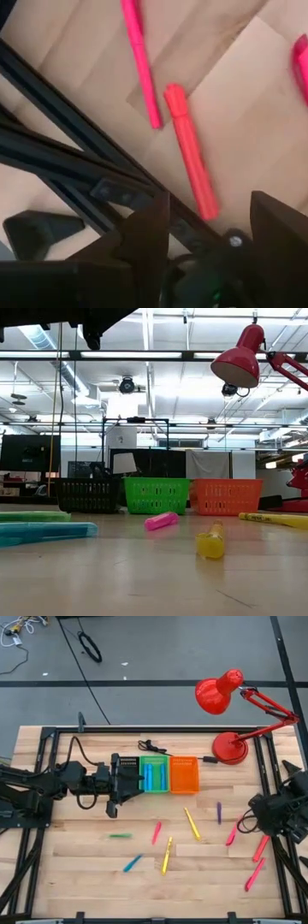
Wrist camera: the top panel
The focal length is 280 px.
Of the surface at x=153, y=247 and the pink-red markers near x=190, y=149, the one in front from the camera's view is the surface at x=153, y=247.
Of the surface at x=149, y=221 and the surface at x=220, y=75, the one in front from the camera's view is the surface at x=149, y=221.
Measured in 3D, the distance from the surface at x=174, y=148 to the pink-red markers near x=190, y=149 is 2.2 centimetres.
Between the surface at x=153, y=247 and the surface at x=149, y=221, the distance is 0.7 centimetres.
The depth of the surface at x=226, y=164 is 24.0 centimetres.
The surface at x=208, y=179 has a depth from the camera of 24.0 centimetres.
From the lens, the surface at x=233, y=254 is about 22.3 centimetres away.
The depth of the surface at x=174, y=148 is 25.4 centimetres.
